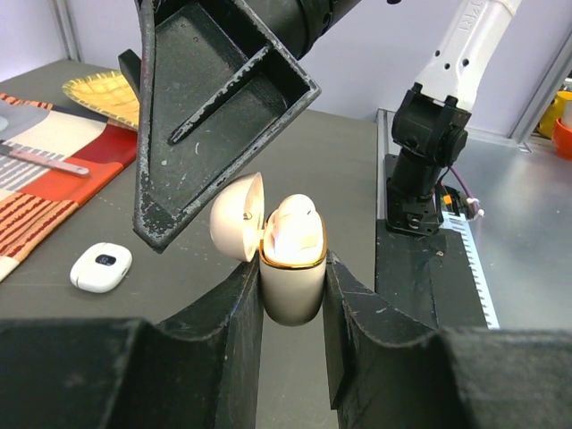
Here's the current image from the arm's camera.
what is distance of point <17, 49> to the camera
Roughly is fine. About 69 centimeters
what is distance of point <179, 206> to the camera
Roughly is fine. About 12 centimeters
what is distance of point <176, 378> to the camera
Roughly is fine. About 5 centimeters
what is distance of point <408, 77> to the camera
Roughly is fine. About 71 centimeters
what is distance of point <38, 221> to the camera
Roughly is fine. About 38 centimeters
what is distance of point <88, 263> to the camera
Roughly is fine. About 33 centimeters
